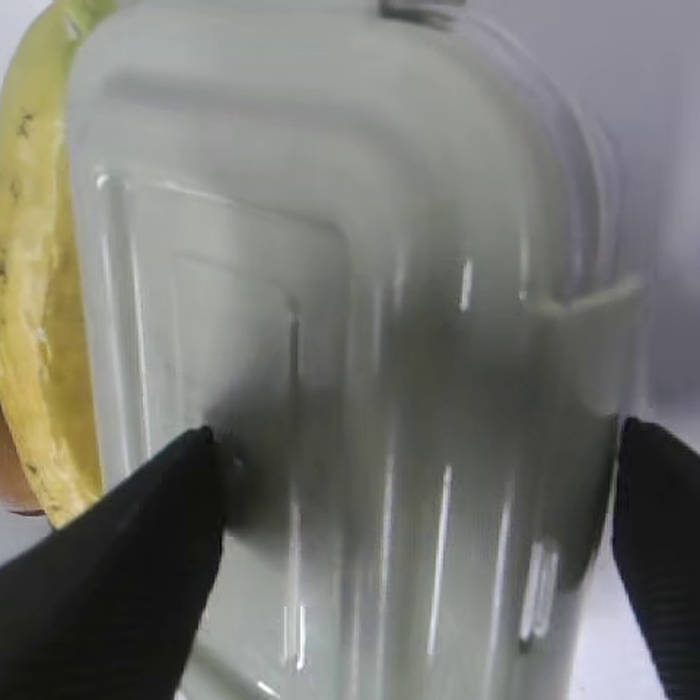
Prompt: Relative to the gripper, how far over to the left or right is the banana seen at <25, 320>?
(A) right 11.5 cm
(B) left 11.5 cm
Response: B

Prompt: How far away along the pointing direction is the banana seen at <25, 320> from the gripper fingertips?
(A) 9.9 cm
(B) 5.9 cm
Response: A

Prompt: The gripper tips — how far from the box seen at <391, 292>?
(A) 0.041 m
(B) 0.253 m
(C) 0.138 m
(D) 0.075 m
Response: A

